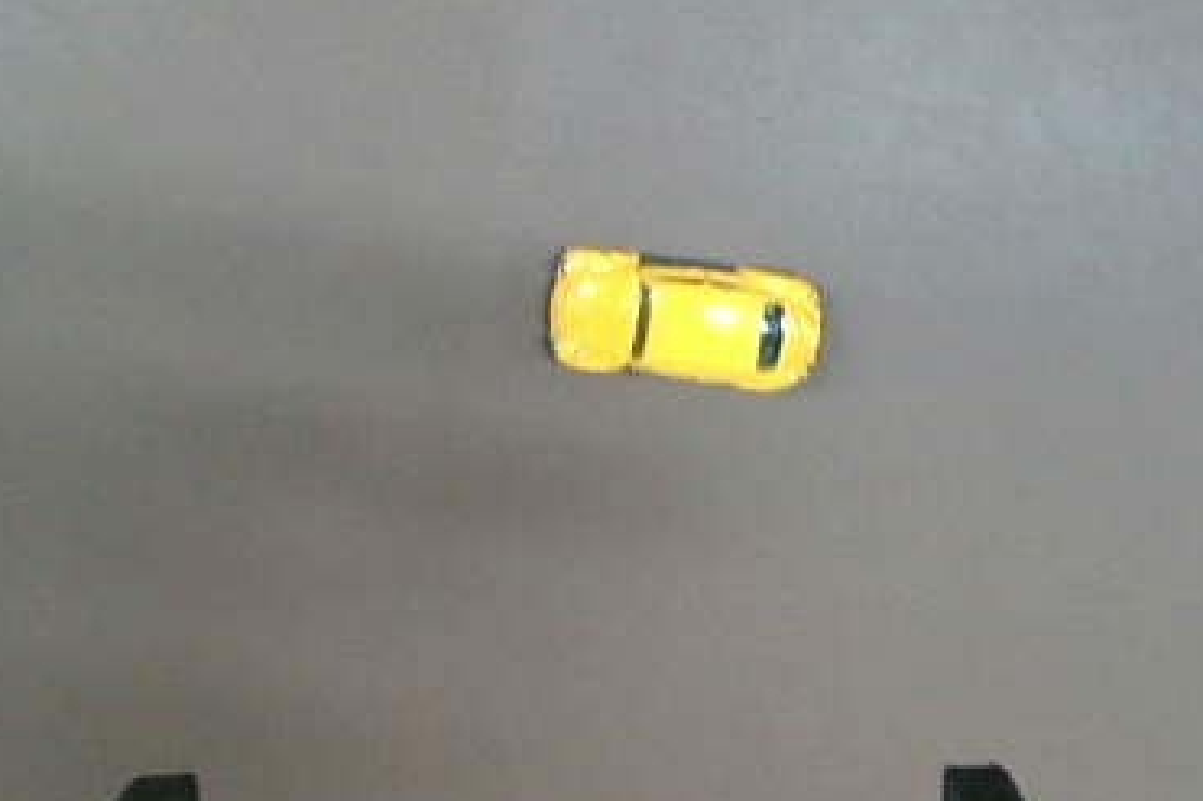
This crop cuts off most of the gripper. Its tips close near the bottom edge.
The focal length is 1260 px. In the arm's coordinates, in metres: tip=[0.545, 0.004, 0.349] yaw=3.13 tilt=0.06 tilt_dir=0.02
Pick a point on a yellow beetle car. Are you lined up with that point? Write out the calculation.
Yellow beetle car: at (698, 322)
Where the gripper would land: (680, 372)
Offset right in the picture ≈ 0.009 m
Offset up in the picture ≈ 0.026 m
Picture right, in the arm's axes = (cos(yaw), sin(yaw)) = (cos(3.13), sin(3.13)) = (-1.000, 0.012)
Picture up, in the arm's axes = (-sin(yaw), cos(yaw)) = (-0.012, -1.000)
Move = offset right × picture right + offset up × picture up = 0.009 × (-1.000, 0.012) + 0.026 × (-0.012, -1.000) = (-0.009, -0.026) m
Target = tip + move = (0.545, 0.004) + (-0.009, -0.026) = (0.536, -0.022) m
Length of the move = √((-0.009)² + (-0.026)²) = 0.028 m
Lined up (within 0.02 m)? 0.028 ≥ 0.02, so no
